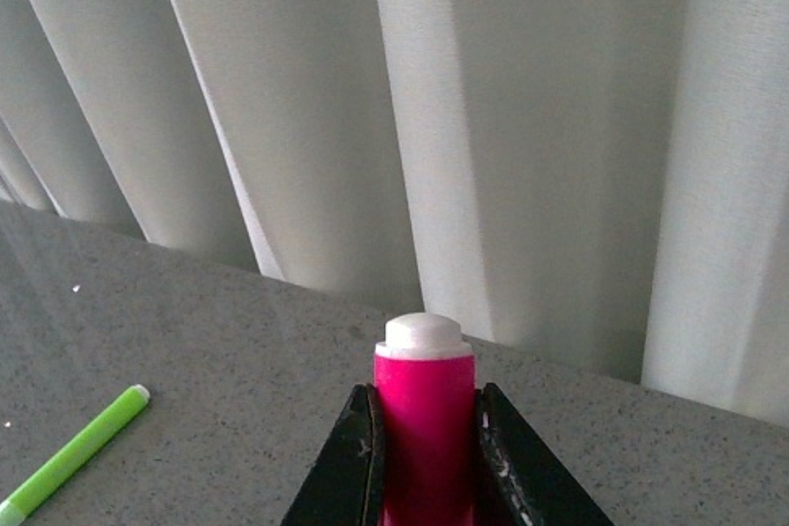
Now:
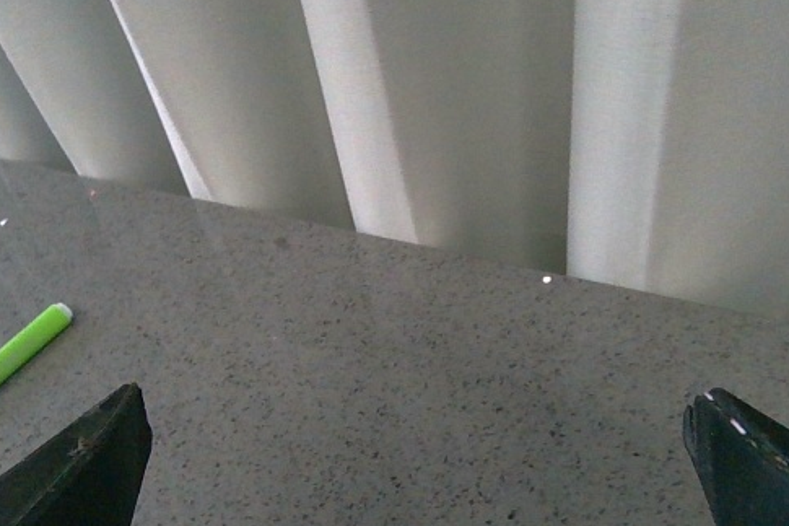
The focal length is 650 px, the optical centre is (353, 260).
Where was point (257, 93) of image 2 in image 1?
[338, 185]
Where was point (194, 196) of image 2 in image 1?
[264, 273]
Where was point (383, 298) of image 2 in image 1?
hidden
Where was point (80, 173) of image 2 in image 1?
[150, 240]
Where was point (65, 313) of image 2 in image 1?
[144, 395]
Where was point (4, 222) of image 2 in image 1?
[76, 288]
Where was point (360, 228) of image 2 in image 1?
hidden
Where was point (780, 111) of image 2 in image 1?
out of view
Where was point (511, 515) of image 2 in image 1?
out of view
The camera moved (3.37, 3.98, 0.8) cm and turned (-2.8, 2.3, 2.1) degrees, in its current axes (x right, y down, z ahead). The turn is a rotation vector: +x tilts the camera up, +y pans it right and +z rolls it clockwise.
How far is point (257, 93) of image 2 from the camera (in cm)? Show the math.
Match in image 1: (338, 185)
Lens distortion: small
Corrected for the turn = (338, 185) rotated by (2.8, -2.3, -2.1) degrees = (308, 154)
Disparity in y = 154 - 93 = 61 px
Pixels from centre = 154 - 260 = -106 px
Depth = (focal length * move down - pixels from centre * move ahead) / disparity = (650 * 3.98 - (-106) * 0.8) / 61 = (2587 - (-84.8)) / 61 = 2671.8 / 61 = 43.8 cm
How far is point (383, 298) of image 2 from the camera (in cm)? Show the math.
Match in image 1: hidden, so can't triangulate
Depth ~ 38.5 cm
